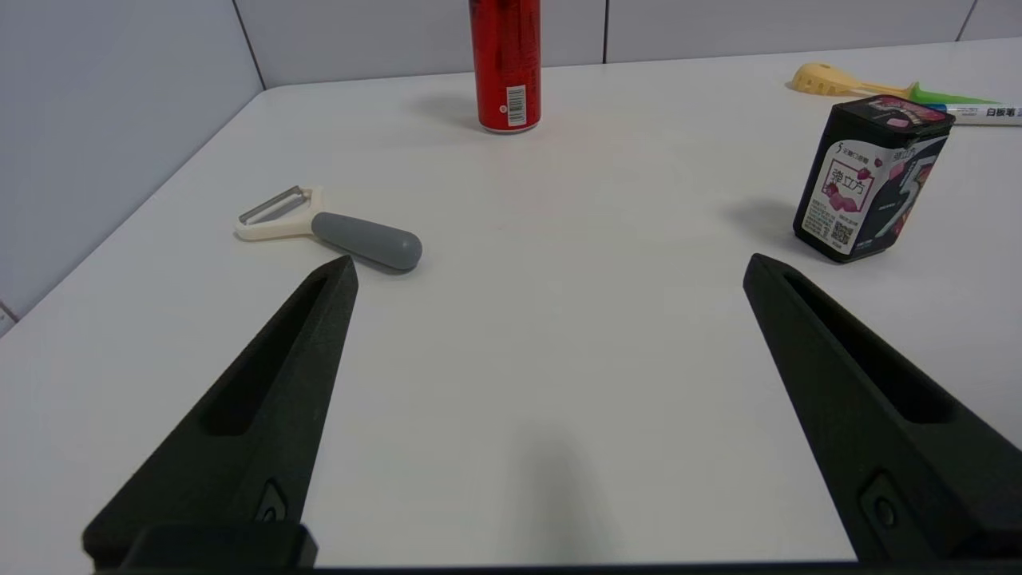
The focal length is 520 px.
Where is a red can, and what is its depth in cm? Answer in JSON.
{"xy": [509, 101], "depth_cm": 44.0}
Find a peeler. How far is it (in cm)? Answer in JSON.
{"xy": [385, 244], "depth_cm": 30.3}
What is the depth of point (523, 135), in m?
0.459
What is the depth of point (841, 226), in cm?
28.5
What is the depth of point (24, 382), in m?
0.263
